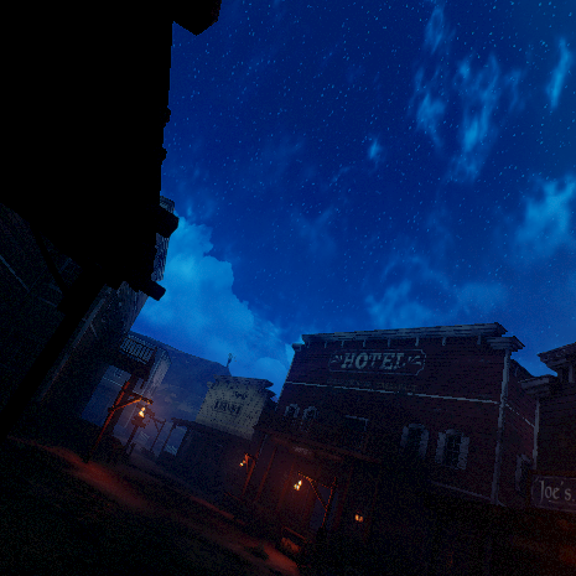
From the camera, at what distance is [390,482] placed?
21.2m

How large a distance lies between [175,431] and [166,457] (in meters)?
32.3

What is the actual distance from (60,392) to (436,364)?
1933 cm

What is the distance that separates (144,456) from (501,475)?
2707 cm

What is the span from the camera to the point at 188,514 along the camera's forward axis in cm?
1561

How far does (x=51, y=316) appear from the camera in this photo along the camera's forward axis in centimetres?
1714

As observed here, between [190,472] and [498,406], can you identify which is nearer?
[498,406]

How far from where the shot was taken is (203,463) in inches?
1328

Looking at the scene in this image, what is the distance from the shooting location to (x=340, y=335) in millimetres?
29423

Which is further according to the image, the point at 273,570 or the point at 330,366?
the point at 330,366

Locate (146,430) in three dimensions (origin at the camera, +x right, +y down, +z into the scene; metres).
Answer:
(-22.88, 22.67, 63.48)

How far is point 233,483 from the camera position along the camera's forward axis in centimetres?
2574

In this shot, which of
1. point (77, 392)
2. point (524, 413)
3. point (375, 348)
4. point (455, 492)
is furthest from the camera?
point (375, 348)

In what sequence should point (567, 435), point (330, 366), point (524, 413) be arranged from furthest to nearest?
point (330, 366) > point (524, 413) > point (567, 435)

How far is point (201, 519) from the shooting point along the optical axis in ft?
52.2

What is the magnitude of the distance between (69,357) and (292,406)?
1666 centimetres

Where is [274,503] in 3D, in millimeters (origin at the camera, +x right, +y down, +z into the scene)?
(-964, 12501, 24330)

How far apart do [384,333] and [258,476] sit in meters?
13.1

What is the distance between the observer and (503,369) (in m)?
20.1

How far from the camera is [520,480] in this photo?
760 inches

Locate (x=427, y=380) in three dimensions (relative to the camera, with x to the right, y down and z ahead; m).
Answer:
(7.35, 4.90, 22.71)

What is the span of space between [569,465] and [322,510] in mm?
24008

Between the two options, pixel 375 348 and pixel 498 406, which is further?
pixel 375 348
